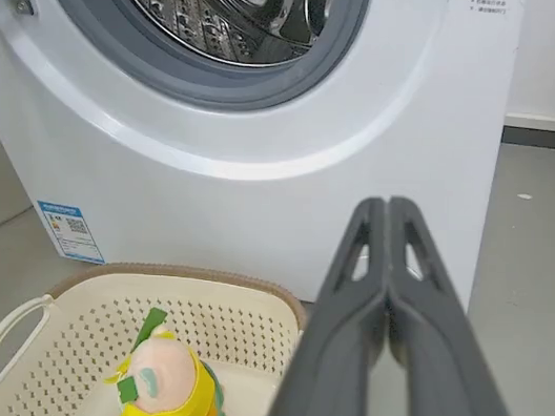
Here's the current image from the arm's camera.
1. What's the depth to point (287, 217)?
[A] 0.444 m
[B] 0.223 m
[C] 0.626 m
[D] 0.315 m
[C]
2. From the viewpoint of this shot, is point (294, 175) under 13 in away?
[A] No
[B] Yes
[A]
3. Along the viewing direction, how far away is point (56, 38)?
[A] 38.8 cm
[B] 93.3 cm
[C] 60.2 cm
[C]
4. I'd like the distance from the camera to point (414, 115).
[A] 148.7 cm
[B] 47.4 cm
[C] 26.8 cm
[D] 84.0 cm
[B]
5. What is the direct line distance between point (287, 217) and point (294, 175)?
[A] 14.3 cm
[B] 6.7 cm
[B]
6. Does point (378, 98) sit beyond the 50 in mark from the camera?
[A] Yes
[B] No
[B]
